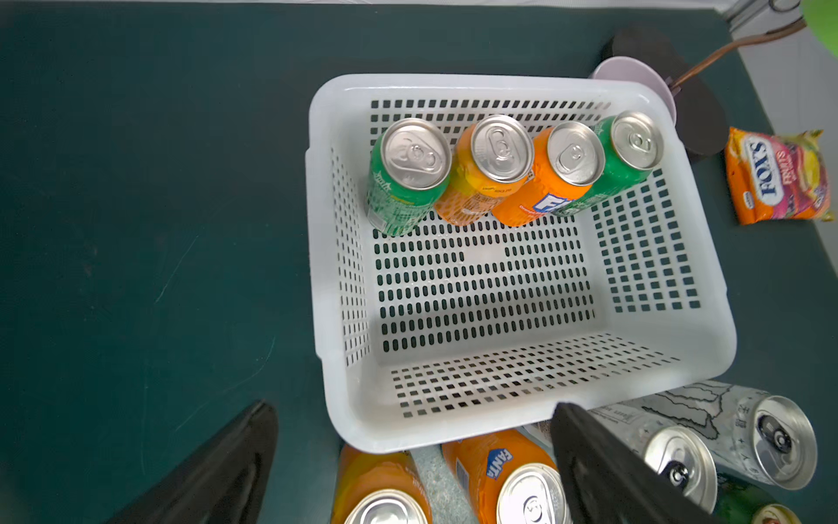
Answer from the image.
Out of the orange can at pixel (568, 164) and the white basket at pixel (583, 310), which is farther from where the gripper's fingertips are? white basket
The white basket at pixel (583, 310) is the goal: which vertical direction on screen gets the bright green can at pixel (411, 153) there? down
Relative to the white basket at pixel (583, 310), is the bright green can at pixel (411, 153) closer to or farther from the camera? closer
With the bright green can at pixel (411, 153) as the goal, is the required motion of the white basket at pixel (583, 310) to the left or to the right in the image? left
